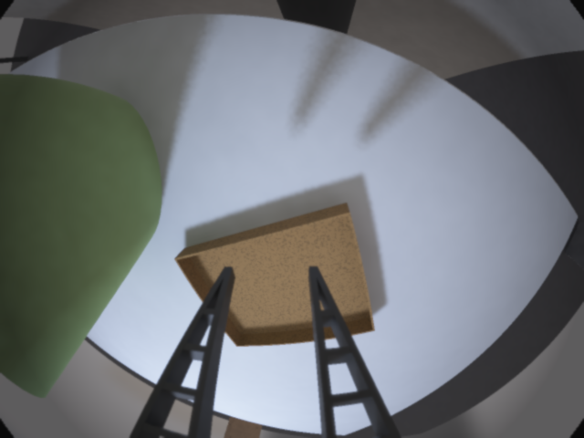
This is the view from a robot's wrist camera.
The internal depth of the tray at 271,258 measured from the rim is 1.7 cm.
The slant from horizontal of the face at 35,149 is 84°.
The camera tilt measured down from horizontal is 65°.
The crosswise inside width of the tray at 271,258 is 11.7 cm.
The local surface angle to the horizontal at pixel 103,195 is 80°.
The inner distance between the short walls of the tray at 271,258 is 14.3 cm.
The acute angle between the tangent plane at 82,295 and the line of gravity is 6°.
